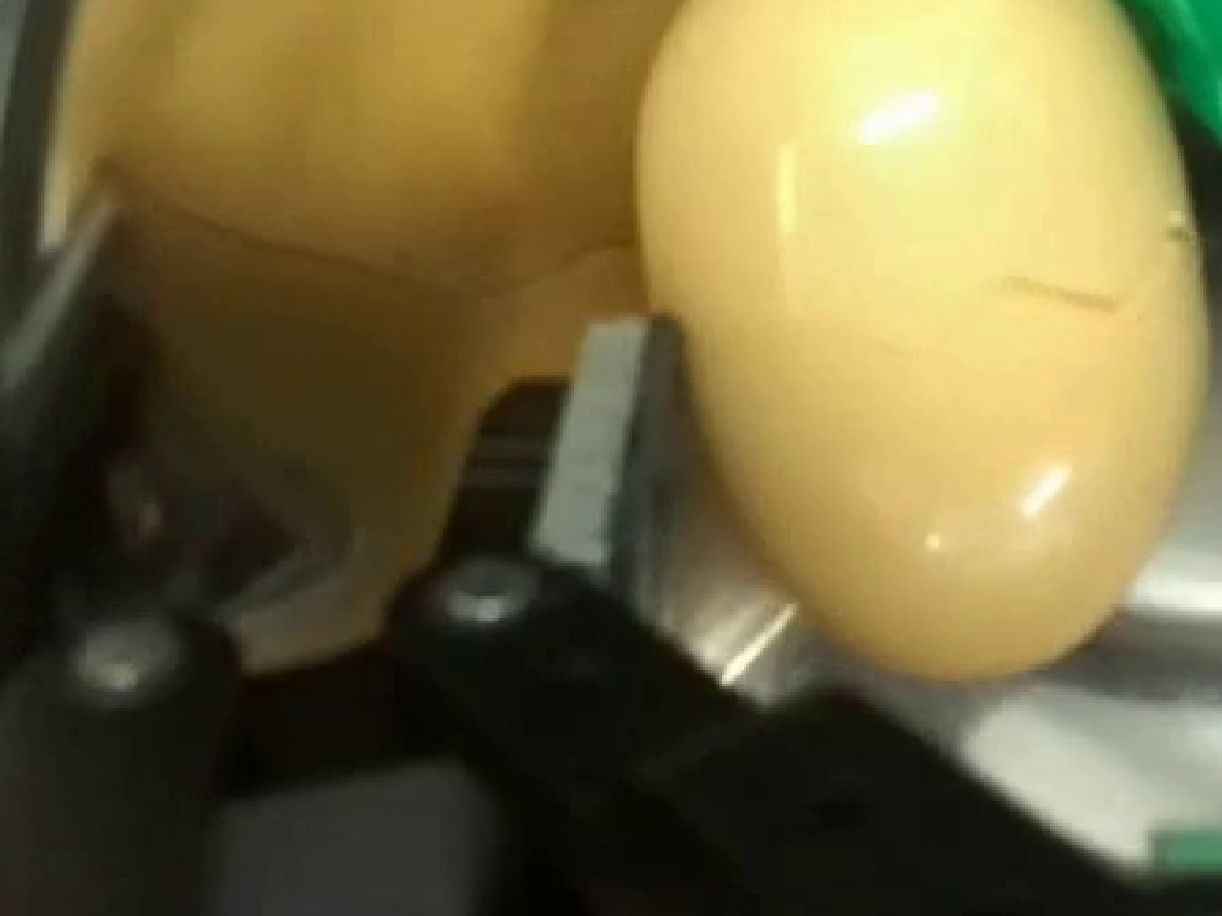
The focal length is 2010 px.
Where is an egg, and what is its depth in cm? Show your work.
Location: (908, 170)
Edge pixels: (688, 364), (1186, 198)
Apparent span = √((1186 − 688)² + (364 − 198)²) = 525 px
Physical span ≈ 3.9 cm
Depth = focal length × physical span / apparent span = 2010 × 3.9 / 525 = 14.9 cm
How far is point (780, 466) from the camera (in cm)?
14.2
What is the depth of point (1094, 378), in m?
0.14
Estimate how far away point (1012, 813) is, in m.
0.09
